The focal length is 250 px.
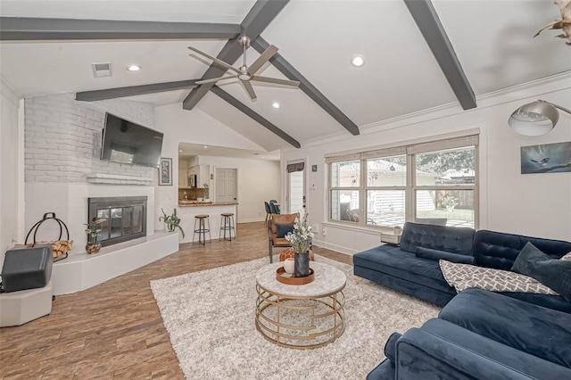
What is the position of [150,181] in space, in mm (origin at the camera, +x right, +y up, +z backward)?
(-2755, 173, -5152)

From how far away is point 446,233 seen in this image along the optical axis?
3.20 m

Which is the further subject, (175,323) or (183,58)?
(183,58)

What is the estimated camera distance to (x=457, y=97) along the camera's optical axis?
330 centimetres

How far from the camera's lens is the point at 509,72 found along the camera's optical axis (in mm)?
2850

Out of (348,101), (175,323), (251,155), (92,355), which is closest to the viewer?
(92,355)

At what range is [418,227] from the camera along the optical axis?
347cm

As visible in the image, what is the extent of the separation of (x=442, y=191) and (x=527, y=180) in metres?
1.01

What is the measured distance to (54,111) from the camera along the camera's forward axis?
3602 mm

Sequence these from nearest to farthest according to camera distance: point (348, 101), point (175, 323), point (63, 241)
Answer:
point (175, 323) → point (63, 241) → point (348, 101)

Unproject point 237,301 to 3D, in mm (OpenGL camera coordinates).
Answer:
(-551, -1281, -2916)

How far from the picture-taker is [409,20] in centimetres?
259

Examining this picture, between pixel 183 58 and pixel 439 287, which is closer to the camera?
pixel 439 287

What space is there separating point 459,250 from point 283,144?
4.74 meters

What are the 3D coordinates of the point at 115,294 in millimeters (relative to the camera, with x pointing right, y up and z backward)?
(-2117, -1306, -3148)

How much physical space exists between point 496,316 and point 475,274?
76 cm

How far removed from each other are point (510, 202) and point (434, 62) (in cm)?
191

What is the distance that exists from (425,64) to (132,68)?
12.4ft

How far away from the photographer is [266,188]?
10.3 metres

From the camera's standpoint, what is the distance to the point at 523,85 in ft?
9.68

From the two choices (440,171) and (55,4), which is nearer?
(55,4)

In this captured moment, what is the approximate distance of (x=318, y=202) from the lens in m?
5.92

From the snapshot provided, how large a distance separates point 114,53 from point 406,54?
11.2ft
